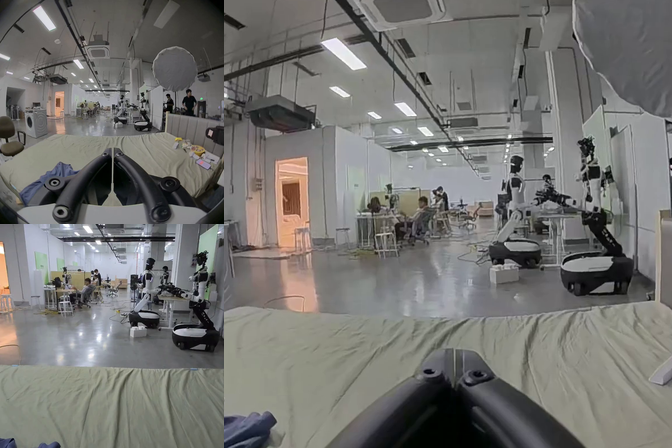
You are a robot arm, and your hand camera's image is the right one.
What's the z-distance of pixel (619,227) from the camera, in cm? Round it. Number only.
379
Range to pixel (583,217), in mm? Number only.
2885
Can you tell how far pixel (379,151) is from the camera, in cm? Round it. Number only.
830
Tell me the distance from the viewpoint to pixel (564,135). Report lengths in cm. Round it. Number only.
592
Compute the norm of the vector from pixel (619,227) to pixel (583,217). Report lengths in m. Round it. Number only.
1.32
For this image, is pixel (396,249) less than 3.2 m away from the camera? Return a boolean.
False
